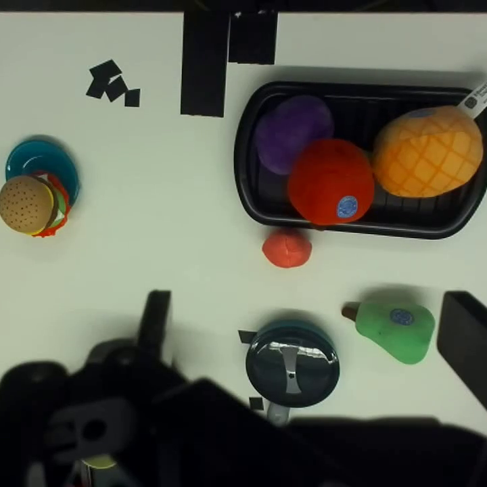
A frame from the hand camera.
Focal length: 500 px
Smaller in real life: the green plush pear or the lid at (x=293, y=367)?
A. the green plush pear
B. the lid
A
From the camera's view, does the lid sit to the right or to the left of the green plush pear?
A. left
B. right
A
